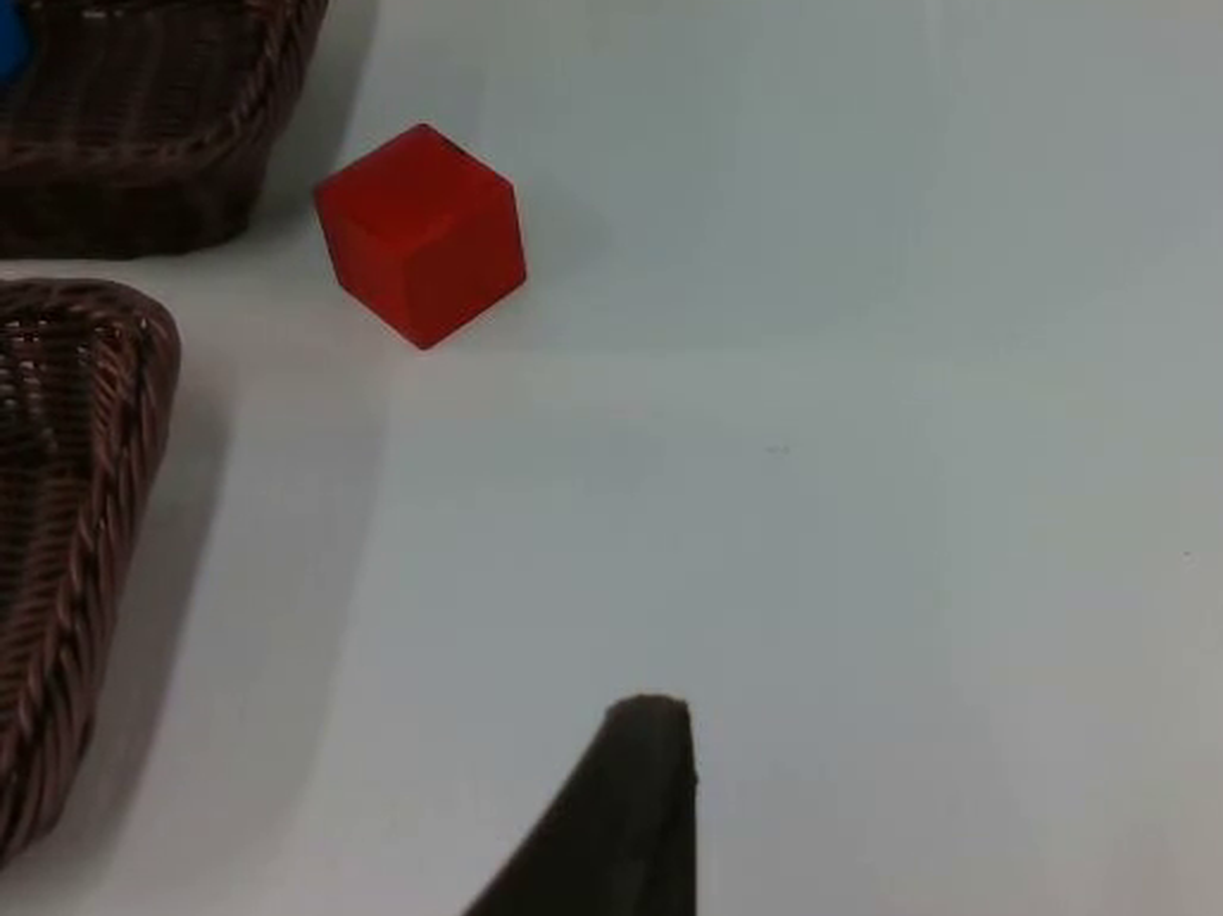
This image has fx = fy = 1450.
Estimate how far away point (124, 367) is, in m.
0.424
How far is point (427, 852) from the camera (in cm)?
39.7
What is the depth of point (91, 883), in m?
0.391
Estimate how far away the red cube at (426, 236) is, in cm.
49.8
